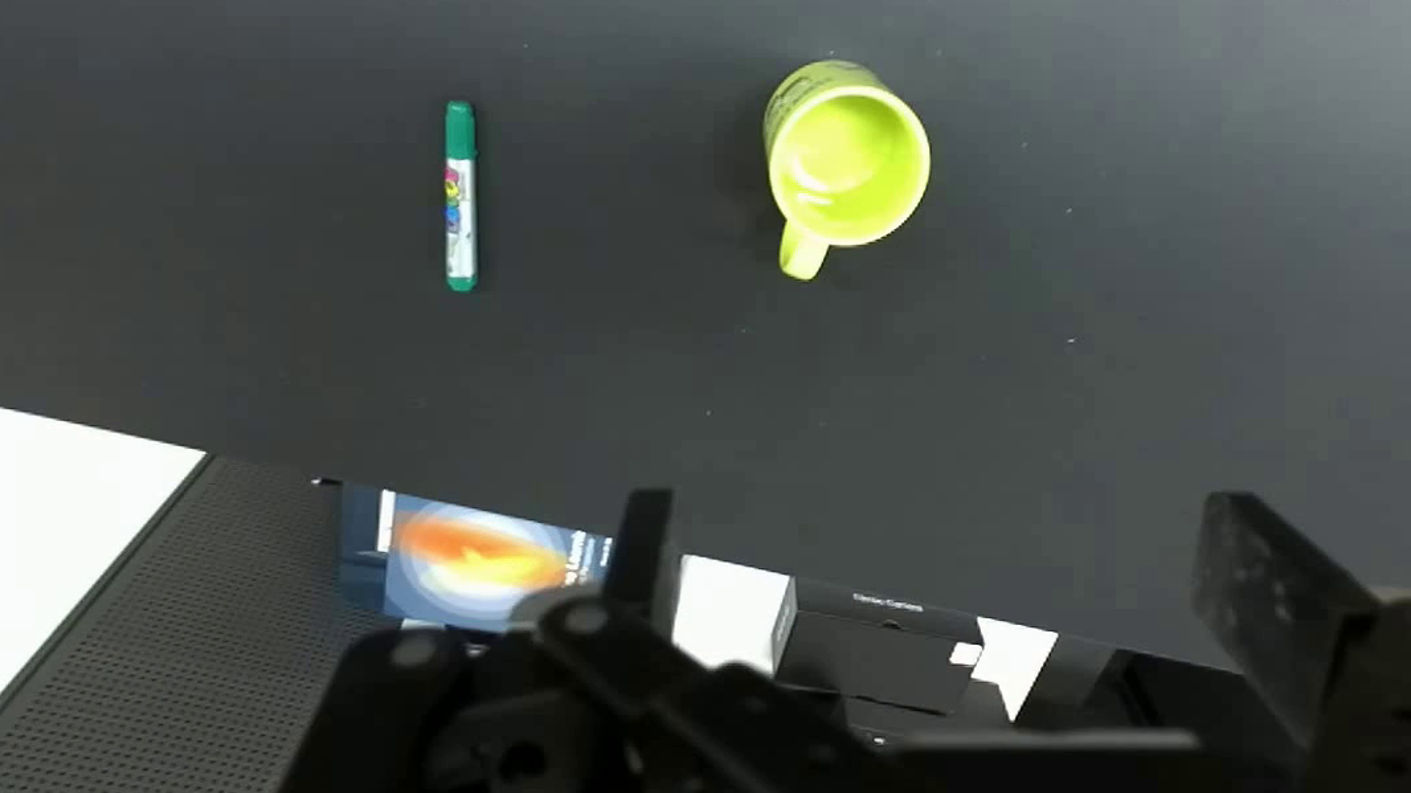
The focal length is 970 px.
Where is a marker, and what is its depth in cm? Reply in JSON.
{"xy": [458, 114], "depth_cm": 58.5}
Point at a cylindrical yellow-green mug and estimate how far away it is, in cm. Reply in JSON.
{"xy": [841, 131], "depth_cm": 56.7}
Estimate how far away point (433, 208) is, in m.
0.622
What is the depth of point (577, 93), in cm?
59.1
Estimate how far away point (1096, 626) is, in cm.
83.6
